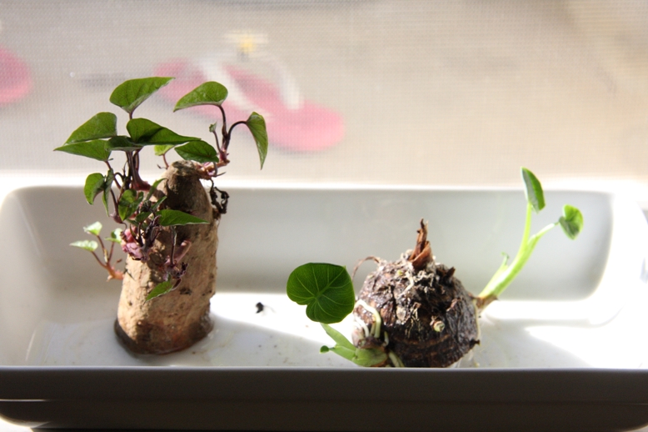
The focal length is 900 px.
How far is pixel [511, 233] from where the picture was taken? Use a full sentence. Pixel [511, 233] sits 0.938 meters from the camera.
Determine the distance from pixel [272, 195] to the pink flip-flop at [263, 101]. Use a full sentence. A string stretched from pixel [272, 195] to the pink flip-flop at [263, 101] would measure 0.162 meters.
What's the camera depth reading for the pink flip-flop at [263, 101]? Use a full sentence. The distance from the camera to the pink flip-flop at [263, 101] comes out to 1.039 meters.
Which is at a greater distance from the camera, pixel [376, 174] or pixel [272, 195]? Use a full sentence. Of pixel [376, 174] and pixel [272, 195], the more remote from the camera is pixel [376, 174].
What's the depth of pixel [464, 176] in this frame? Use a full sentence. The depth at pixel [464, 176] is 1.088 meters.
